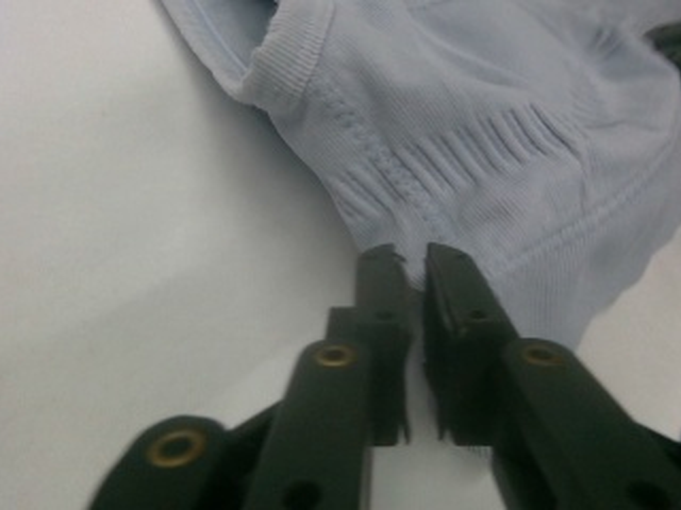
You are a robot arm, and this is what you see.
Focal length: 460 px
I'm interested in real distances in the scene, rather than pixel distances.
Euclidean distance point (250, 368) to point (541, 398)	0.091m.
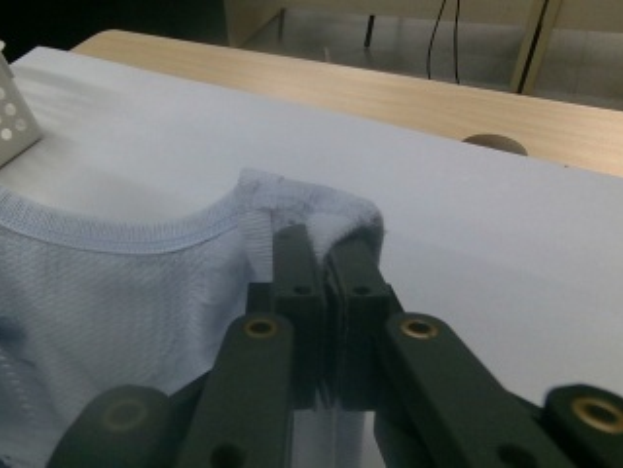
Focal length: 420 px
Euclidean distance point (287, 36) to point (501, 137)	1.687m.
